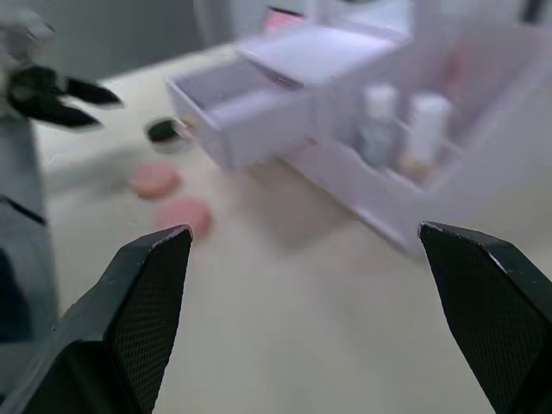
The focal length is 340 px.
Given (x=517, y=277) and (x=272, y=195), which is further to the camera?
(x=272, y=195)

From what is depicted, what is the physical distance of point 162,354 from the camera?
74 mm

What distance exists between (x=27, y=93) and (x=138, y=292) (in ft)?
1.338

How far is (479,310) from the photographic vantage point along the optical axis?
7.3 cm

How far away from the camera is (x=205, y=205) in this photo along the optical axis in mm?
358

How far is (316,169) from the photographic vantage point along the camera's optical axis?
0.352 metres

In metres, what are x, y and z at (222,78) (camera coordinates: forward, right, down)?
(0.392, -0.062, -0.145)

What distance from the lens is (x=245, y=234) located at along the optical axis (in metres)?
0.334

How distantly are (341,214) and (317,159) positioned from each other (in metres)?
0.060

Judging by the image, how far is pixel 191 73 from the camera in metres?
0.374

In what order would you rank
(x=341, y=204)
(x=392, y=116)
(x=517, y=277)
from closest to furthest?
(x=517, y=277), (x=392, y=116), (x=341, y=204)

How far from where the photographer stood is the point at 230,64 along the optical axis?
391 millimetres

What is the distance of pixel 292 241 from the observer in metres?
0.318

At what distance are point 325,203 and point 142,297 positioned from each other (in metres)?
0.300

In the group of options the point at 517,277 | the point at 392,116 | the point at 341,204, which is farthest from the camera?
the point at 341,204

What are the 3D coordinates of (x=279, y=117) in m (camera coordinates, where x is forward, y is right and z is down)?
(0.297, 0.003, -0.075)

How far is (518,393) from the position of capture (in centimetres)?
6.2

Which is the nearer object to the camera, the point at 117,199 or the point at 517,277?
the point at 517,277

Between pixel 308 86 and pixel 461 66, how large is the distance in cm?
17.0

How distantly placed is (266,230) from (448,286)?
253mm

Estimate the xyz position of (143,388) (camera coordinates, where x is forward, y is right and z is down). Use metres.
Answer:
(0.065, -0.026, 0.036)

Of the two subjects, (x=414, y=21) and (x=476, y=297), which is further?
(x=414, y=21)

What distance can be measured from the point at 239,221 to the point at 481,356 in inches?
11.39
